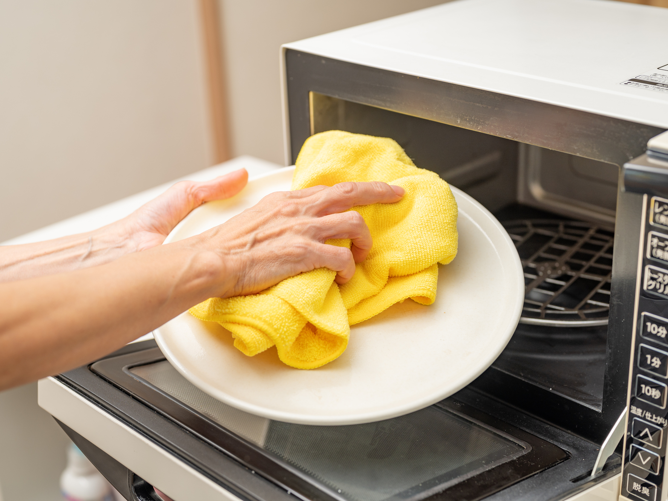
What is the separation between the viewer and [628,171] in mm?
399

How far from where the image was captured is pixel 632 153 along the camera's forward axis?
1.46 ft

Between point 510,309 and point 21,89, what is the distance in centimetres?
126

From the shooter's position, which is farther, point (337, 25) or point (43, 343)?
point (337, 25)

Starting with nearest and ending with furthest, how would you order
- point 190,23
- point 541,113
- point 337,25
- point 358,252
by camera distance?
point 541,113 < point 358,252 < point 337,25 < point 190,23

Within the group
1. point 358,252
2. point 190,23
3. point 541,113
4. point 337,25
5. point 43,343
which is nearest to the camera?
point 43,343

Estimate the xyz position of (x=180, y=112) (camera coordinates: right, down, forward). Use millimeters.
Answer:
(-419, -378, 1702)

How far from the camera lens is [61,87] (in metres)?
1.45

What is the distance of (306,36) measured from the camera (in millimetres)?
1471

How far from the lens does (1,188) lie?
1406 mm

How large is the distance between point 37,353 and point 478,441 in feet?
1.17

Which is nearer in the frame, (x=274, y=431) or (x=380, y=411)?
(x=380, y=411)

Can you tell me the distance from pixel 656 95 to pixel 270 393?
0.38m

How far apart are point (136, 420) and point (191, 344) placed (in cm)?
9

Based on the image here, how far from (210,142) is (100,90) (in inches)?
14.1

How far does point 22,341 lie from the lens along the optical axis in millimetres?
400

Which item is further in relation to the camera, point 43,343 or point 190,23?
point 190,23

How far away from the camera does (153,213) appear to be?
0.74 metres

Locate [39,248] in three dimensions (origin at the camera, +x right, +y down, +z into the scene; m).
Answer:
(-0.33, 0.00, 0.71)

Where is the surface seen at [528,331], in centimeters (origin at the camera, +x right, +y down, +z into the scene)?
(20, 8, 64)

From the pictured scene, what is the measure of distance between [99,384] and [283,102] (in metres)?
0.36

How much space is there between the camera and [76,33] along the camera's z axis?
144 cm

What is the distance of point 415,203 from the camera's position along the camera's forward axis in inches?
23.1
